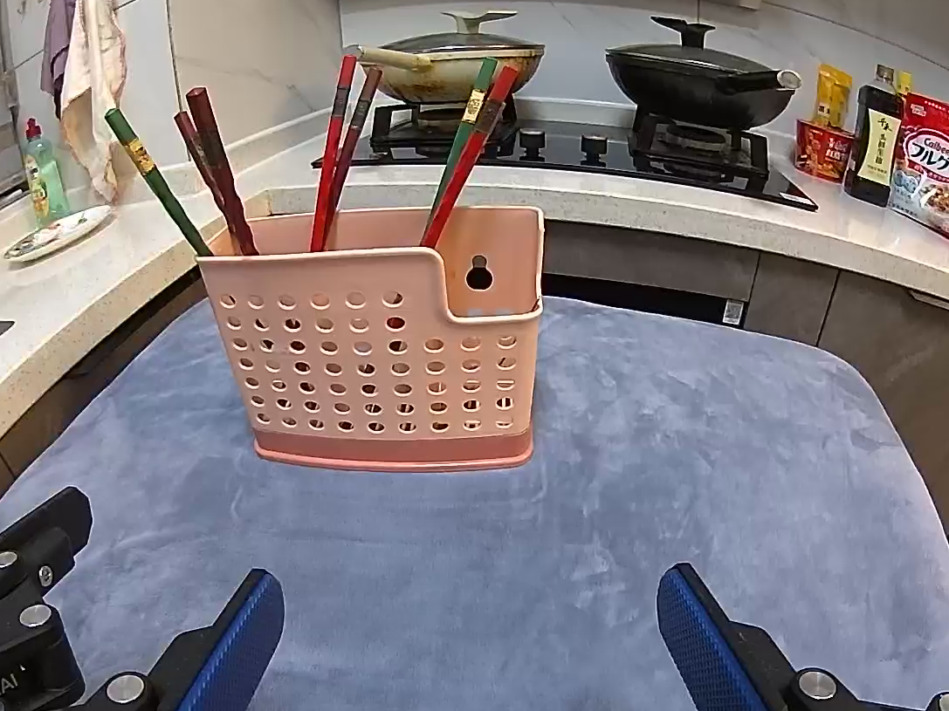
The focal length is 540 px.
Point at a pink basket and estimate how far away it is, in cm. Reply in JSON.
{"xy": [373, 353], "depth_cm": 28.1}
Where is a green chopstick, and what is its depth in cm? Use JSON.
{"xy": [116, 120], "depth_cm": 17.6}
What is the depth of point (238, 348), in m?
0.290
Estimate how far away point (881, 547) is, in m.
0.271
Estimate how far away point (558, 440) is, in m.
0.356
